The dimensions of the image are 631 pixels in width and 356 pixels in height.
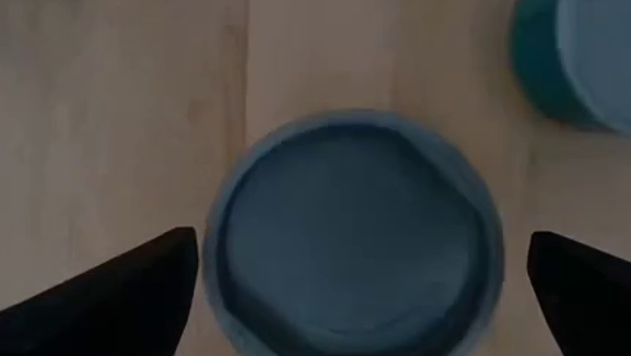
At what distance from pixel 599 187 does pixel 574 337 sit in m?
0.08

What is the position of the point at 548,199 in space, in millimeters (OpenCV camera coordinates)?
(79, 7, 156)

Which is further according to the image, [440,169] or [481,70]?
[481,70]

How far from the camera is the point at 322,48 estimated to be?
0.15 m

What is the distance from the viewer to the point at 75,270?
0.17 m

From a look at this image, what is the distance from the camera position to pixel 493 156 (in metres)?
0.15

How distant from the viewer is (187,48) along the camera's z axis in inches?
6.06

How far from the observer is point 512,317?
16.3 centimetres

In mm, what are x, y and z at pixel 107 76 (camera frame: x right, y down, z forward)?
(-68, -33, 156)

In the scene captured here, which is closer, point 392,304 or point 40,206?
point 392,304

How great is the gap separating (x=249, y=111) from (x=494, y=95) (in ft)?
0.26

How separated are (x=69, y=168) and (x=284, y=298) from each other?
0.10 metres

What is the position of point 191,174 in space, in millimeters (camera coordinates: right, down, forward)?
(-41, -1, 160)

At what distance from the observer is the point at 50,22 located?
6.09 inches

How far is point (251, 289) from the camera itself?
112mm

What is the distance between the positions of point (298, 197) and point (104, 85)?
8.8 centimetres

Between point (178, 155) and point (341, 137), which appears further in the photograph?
point (178, 155)

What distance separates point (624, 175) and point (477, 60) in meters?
0.06

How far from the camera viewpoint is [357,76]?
0.15 m

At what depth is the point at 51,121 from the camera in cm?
15.9

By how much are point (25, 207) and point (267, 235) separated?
0.10 metres
